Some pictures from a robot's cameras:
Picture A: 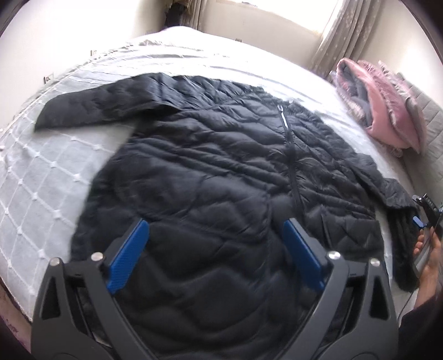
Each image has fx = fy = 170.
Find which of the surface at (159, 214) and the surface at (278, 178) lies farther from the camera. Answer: surface at (278, 178)
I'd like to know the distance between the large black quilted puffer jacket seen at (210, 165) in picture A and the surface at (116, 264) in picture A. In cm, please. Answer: 18.1
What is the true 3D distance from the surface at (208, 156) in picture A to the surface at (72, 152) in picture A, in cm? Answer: 23.5
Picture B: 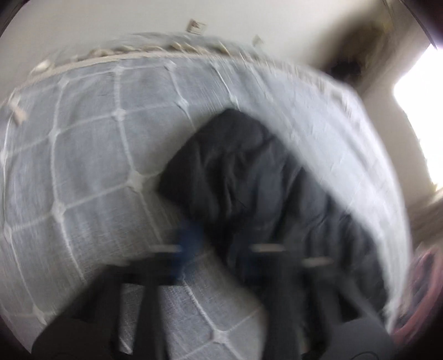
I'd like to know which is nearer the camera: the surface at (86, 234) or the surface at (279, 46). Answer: surface at (86, 234)
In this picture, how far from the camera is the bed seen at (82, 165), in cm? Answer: 9.3
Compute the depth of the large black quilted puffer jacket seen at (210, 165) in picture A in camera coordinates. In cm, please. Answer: 23.0
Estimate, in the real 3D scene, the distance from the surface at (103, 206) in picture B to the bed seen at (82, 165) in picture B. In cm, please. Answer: 3.4
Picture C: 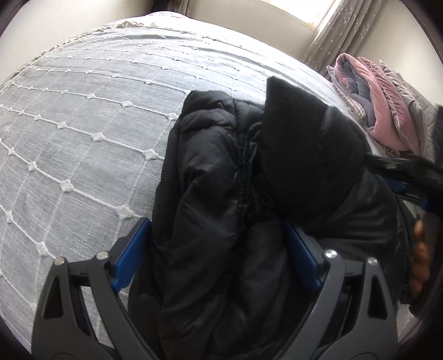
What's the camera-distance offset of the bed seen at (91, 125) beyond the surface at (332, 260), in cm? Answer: 11.6
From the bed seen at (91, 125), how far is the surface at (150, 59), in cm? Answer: 25.3
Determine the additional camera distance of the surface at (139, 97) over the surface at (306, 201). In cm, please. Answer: 11.9
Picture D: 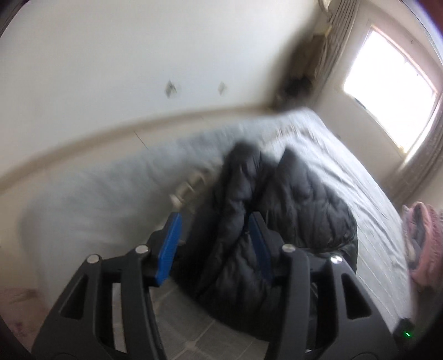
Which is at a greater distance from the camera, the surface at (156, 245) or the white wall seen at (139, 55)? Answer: white wall seen at (139, 55)
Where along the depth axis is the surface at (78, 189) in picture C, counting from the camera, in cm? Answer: 13.4
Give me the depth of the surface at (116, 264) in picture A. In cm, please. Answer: 6.3
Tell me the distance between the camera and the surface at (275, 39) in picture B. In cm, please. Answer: 95.0
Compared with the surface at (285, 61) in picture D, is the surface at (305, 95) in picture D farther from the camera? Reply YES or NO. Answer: YES
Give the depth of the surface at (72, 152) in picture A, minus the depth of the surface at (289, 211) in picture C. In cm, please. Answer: 9.6
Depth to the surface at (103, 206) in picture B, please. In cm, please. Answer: 9.2
